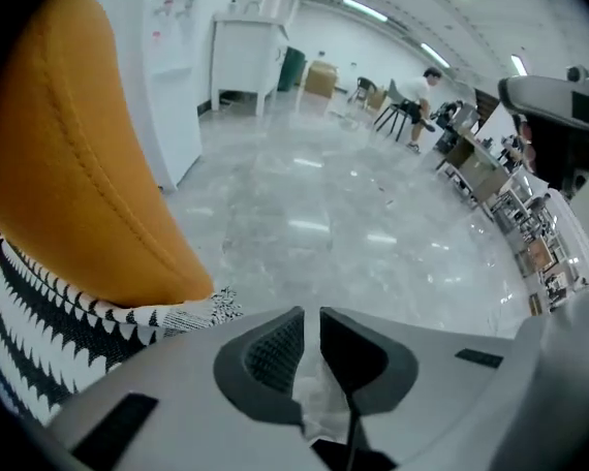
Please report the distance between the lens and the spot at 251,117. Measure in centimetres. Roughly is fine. 112 centimetres
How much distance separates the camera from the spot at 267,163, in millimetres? 802 millimetres
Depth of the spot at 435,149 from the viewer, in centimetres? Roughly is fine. 258 centimetres
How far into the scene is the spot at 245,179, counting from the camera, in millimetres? 705 millimetres
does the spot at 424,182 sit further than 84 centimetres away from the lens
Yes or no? yes
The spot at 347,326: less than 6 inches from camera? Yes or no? yes
